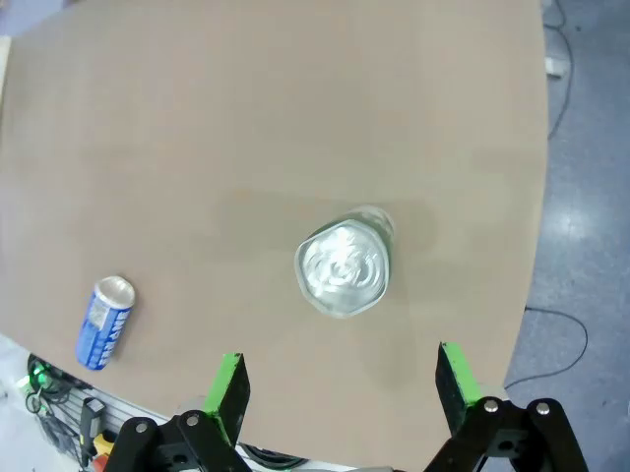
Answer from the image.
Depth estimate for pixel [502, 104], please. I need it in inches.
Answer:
10.5in
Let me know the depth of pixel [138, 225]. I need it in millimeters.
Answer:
375mm
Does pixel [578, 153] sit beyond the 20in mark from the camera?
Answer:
Yep
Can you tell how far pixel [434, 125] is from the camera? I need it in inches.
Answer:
11.2in
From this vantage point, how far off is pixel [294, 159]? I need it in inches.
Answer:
12.6in
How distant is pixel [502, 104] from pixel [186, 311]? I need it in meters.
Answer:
0.385m
